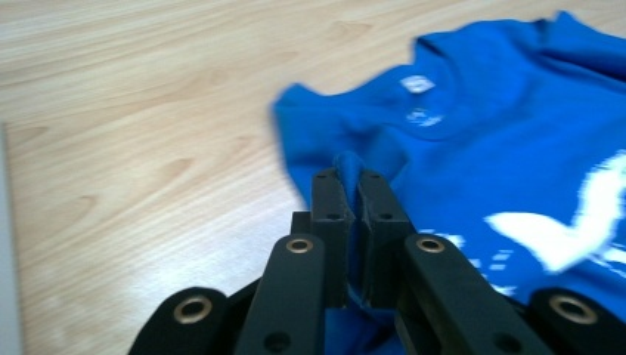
Prompt: How far is the blue T-shirt at pixel (x=479, y=139) from me, looking through this camera? Measure in cm. Tell me briefly.
Response: Around 17.3 cm.

Prompt: closer to camera: point (x=502, y=330) or point (x=12, y=219)? Tell me briefly.
Response: Should be point (x=502, y=330).

Prompt: Could you estimate how far point (x=285, y=207) is from the camera? Measure in cm. Tell me briefly.
Response: About 16.2 cm.

Prompt: i need the depth for point (x=467, y=37)
Measure in cm. Tell me briefly.
Response: I'd say 23.4 cm.

Prompt: Tell me which of point (x=84, y=200) and point (x=510, y=79) is more distant from the lens. Tell me briefly.
Response: Point (x=510, y=79) is the more distant one.

Prompt: Estimate the distance between the camera and point (x=83, y=201). Measure in cm. Tell me briefly.
Response: Looks like 16.2 cm.

Prompt: How far is point (x=12, y=219) away from the blue T-shirt at pixel (x=479, y=139)? Measure in cm. Tell me briefly.
Response: Roughly 24.1 cm.

